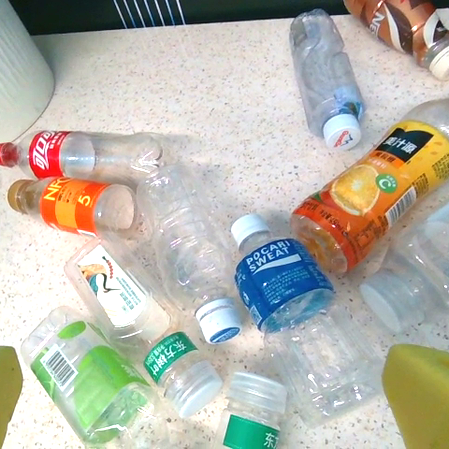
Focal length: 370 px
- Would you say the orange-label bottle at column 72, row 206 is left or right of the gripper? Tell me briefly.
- Looks like left.
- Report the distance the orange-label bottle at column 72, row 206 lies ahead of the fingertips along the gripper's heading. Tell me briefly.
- Estimated 25.6 centimetres.
